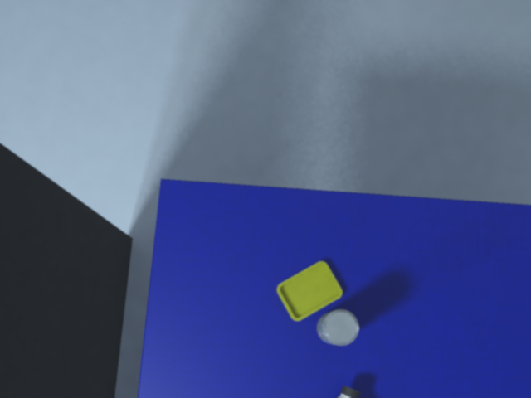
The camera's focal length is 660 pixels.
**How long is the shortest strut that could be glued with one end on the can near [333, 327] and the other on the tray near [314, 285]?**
Approximately 0.01 metres

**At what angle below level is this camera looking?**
Approximately 79°

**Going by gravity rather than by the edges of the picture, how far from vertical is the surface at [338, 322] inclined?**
Approximately 90°

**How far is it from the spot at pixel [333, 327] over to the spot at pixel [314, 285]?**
Approximately 0.15 metres

